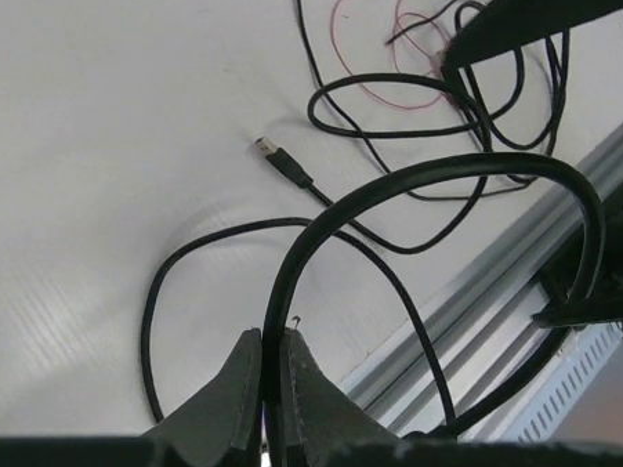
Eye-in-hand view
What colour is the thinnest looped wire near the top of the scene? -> The thin looped wire is pinkish red.
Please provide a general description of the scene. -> Several cables lie in loose loops on a pale, flat surface, and one of them ends in a connector with a metal tip. Dark parts of the gripper and a thick cable appear in the foreground. A metallic rail runs along the edge of the surface at the lower right.
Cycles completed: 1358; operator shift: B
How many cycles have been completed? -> A total of 1358 cycles have been completed.
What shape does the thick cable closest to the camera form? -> A large curved arch.
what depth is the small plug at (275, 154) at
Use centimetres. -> 37.4 cm
